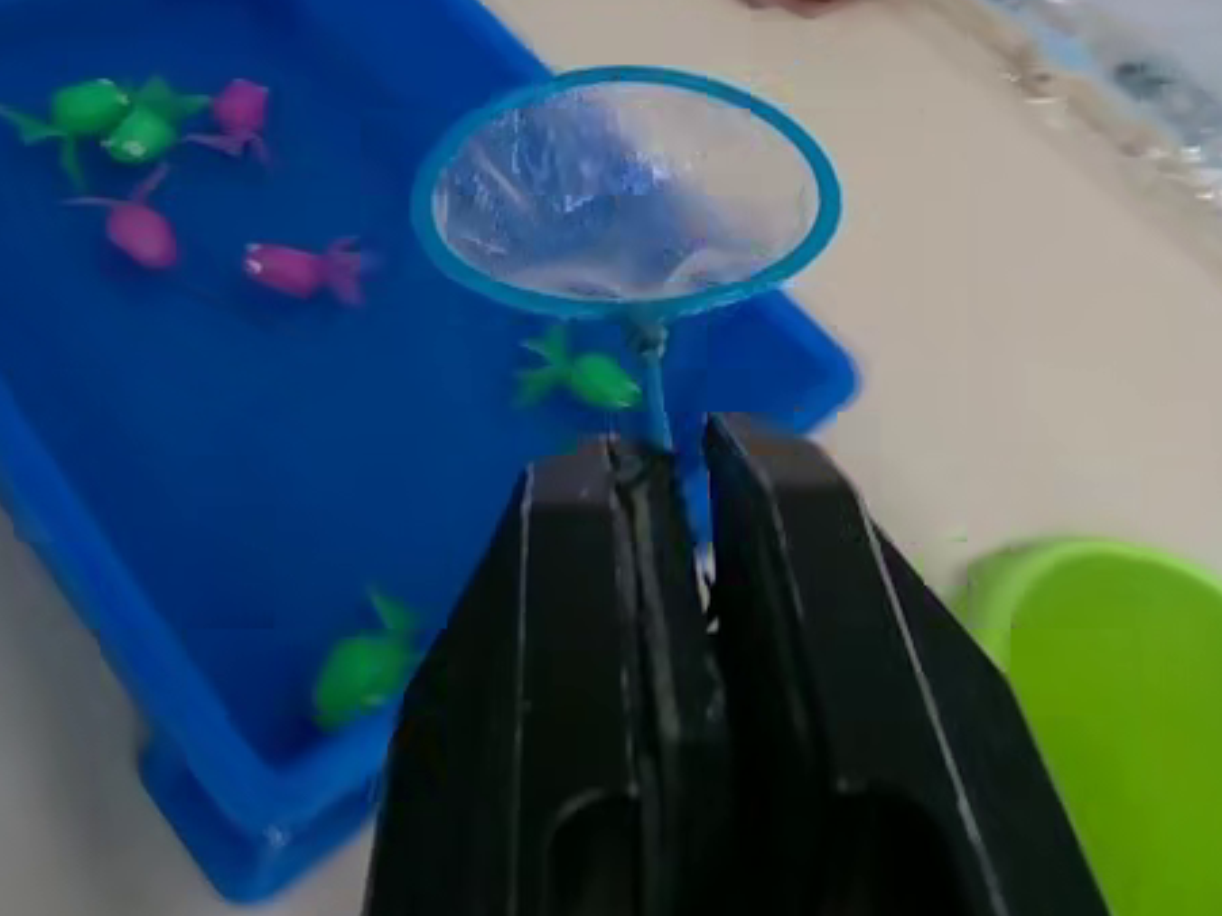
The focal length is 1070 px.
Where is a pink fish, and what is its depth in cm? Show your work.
Pixel: (285, 269)
Endpoints: (244, 255), (365, 273)
Size in pixels = sqrt((365 - 244)^2 + (273 - 255)^2) = 122 px
True size: about 3.7 cm
Depth = focal length * true size / size in pixels = 1070 * 3.7 / 122 = 32.5 cm
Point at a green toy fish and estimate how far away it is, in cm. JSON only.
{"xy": [147, 128], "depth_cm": 33.6}
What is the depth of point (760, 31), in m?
0.54
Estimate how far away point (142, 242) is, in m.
0.32
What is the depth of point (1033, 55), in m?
0.60
